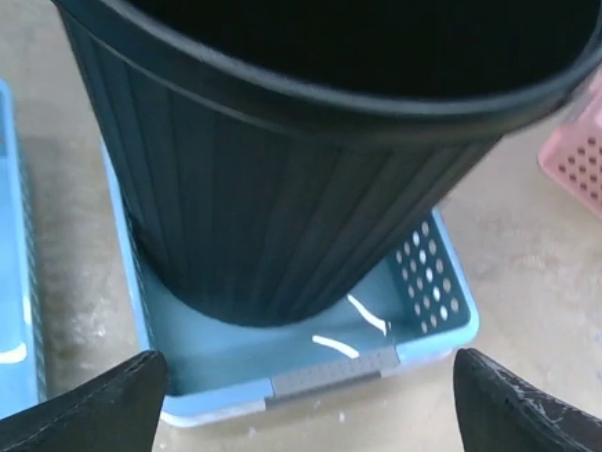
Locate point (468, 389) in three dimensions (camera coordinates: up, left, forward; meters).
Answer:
(-0.040, -0.041, 0.127)

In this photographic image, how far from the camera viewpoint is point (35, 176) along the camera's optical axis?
1.504 ft

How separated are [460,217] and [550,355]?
15.6 centimetres

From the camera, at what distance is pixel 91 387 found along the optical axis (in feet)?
0.37

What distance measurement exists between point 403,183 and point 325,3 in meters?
0.18

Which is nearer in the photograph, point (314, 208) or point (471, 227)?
point (314, 208)

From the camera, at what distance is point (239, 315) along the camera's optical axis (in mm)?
367

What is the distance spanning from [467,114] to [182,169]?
0.11 m

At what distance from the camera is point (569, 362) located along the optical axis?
47.5 cm

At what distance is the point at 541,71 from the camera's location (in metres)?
0.23

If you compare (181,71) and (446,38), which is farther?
(446,38)

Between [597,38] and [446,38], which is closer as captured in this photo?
[597,38]

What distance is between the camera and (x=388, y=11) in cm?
32.8

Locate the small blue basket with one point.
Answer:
(435, 336)

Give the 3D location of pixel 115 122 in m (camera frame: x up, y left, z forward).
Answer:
(0.039, 0.071, 0.215)

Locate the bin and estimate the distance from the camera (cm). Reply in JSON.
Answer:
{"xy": [304, 156], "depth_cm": 17.9}

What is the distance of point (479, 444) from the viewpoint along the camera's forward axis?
11.6 centimetres

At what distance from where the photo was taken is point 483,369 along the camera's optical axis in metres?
0.12

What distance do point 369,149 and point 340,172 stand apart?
2.1cm
